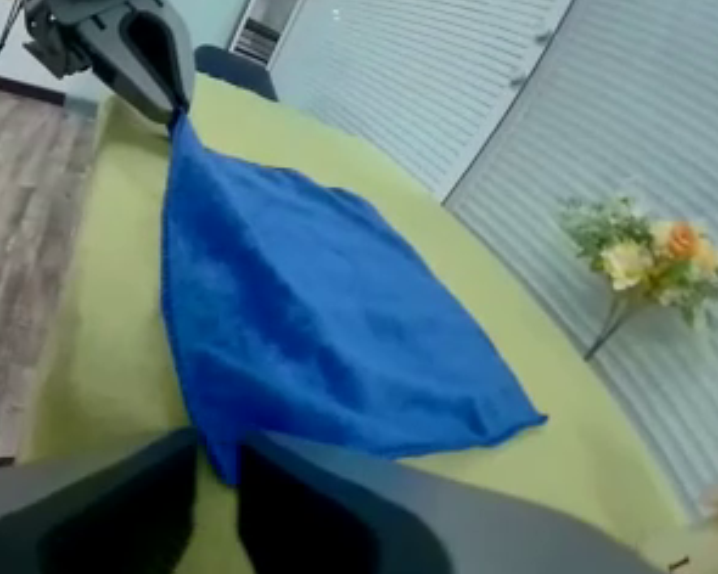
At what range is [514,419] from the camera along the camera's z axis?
0.255 meters

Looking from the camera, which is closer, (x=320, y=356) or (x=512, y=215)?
(x=320, y=356)

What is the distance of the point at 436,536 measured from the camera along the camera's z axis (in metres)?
0.060

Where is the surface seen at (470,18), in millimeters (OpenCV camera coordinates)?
(289, -569, 732)

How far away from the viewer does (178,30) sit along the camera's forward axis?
234mm

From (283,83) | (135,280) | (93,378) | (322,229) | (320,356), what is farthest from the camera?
(283,83)

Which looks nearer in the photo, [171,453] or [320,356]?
[171,453]

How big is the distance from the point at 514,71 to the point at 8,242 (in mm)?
1477

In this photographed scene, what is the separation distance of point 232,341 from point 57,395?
0.248ft

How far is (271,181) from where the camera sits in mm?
302

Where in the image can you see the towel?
[317, 312]

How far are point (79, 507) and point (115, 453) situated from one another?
0.087 ft

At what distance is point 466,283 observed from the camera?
1.440ft

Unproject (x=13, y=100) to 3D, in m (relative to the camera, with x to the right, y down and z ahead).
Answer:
(-1.984, -1.143, 1.360)

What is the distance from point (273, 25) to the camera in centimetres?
202.5

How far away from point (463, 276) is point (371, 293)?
223mm

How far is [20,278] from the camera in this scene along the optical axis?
0.786m

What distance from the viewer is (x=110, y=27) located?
18.4 centimetres
